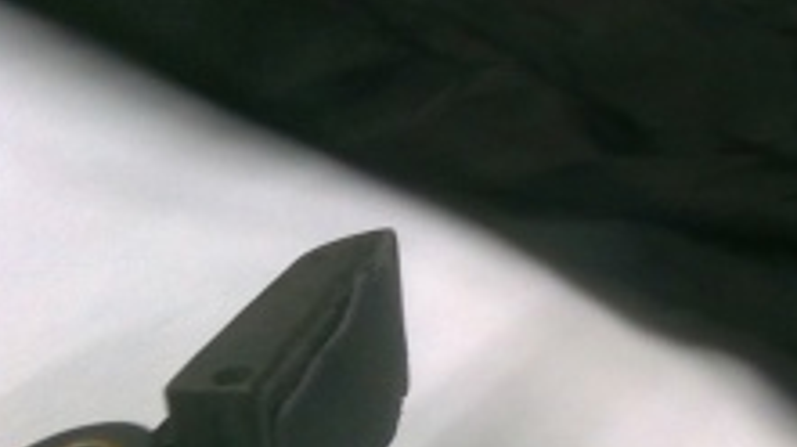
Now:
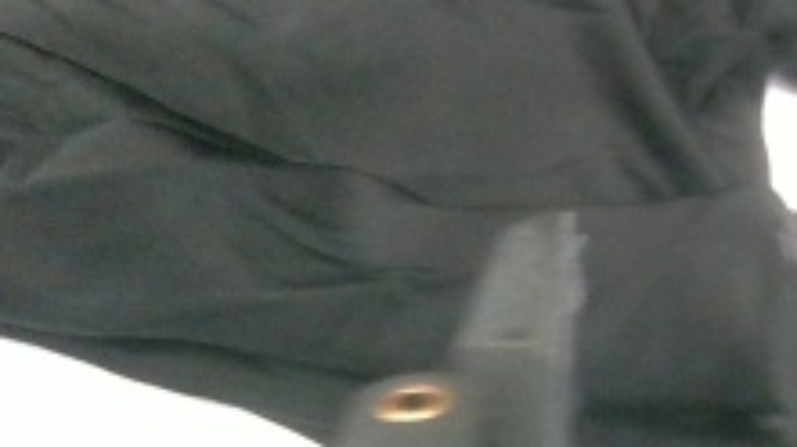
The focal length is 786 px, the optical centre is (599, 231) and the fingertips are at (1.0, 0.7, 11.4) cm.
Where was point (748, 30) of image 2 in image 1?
out of view
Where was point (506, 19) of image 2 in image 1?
[741, 38]
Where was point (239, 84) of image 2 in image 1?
[563, 64]
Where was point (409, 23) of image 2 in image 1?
[672, 35]
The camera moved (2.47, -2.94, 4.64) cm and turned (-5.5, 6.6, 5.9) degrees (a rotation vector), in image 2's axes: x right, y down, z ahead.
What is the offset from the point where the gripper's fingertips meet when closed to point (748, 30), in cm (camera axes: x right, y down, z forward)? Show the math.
In image 1: out of view, so can't triangulate
Depth ~ 18.2 cm
Right of the camera = (x - centre x) * depth / focal length = (748 - 599) * 18.2 / 786 = 3.5 cm
Down from the camera = (y - centre y) * depth / focal length = (30 - 231) * 18.2 / 786 = -4.7 cm
From the fingertips = (right, down, depth) - fingertips = (3.5, -4.7, 18.2) - (1.0, 0.7, 11.4) = (2.5, -5.4, 6.8) cm
Between the fingers? no
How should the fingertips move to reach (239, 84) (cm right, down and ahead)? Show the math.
In image 1: (563, 64)
Lens distortion: small
Without the rotation = (563, 64) rotated by (5.5, -6.6, -5.9) degrees = (448, -10)
Disparity in x = 448 - 239 = 209 px
Pixels from centre = 448 - 599 = -151 px
Depth = (focal length * move right - pixels from centre * move ahead) / disparity = (786 * 2.47 - (-151) * 4.64) / 209 = (1941.42 - (-700.64)) / 209 = 2642.06 / 209 = 12.6 cm
Right of the camera = (x - centre x) * depth / focal length = (239 - 599) * 12.6 / 786 = -5.8 cm
Down from the camera = (y - centre y) * depth / focal length = (84 - 231) * 12.6 / 786 = -2.4 cm
From the fingertips = (right, down, depth) - fingertips = (-5.8, -2.4, 12.6) - (1.0, 0.7, 11.4) = (-6.8, -3.1, 1.2) cm
Between the fingers? no
